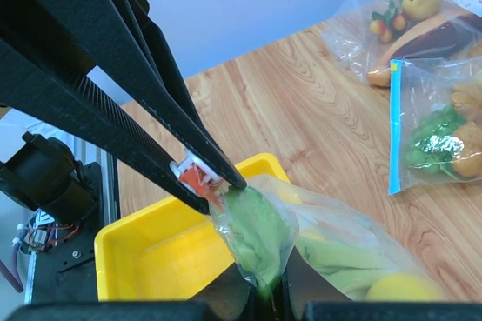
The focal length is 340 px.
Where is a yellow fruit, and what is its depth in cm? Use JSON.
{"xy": [420, 4], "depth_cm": 55.4}
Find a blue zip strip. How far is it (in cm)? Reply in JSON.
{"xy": [395, 64], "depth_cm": 49.7}
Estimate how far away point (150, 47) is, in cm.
13.0
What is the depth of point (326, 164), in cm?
47.7
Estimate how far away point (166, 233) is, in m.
0.450
